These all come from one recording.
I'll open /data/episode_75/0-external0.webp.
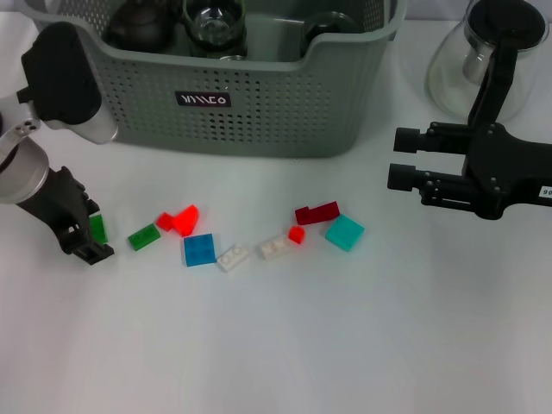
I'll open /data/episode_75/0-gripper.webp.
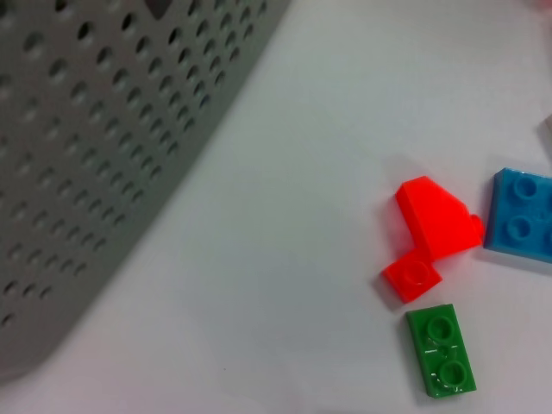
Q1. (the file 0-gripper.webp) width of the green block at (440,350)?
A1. 1.7 centimetres

